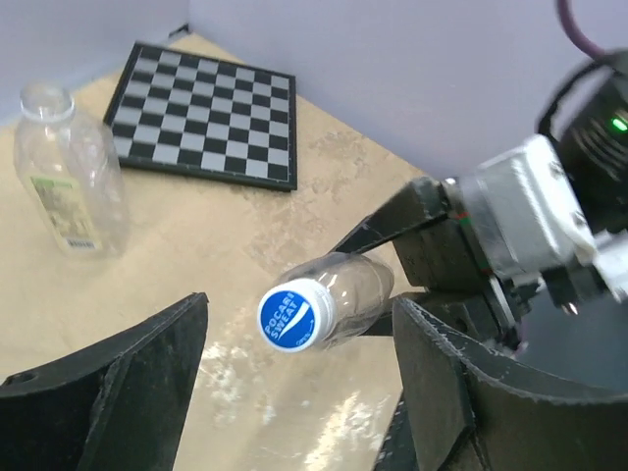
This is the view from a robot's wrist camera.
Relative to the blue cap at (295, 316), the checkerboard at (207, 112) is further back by 514 mm.
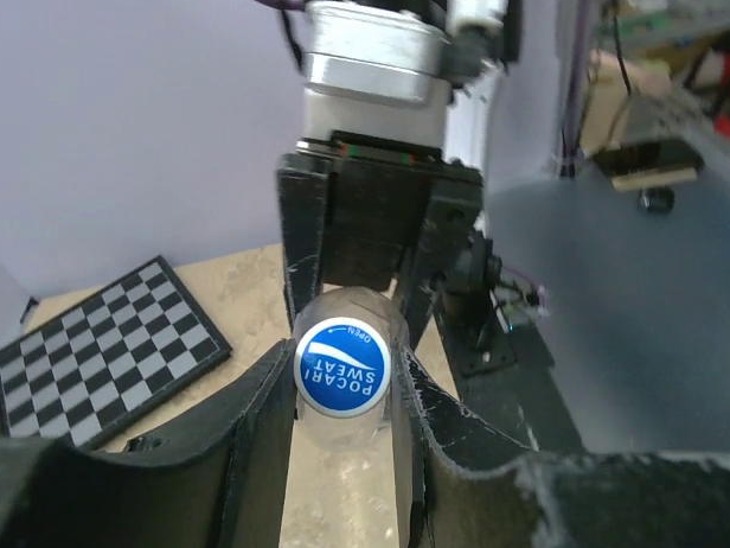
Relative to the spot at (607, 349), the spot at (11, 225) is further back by 241 mm.
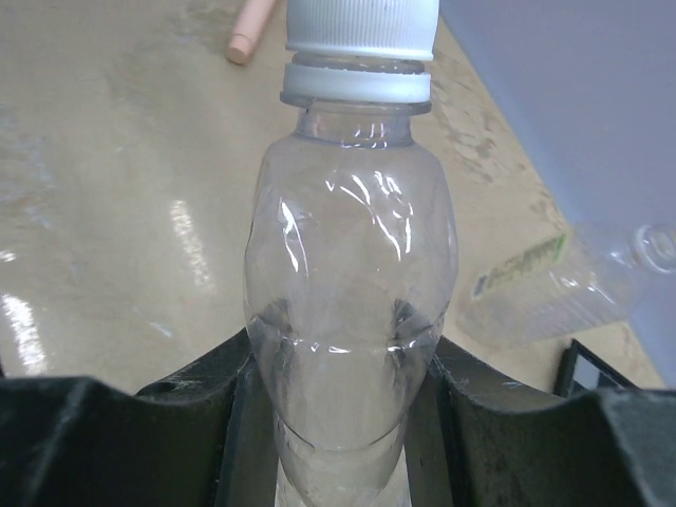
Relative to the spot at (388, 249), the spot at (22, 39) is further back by 343 mm.
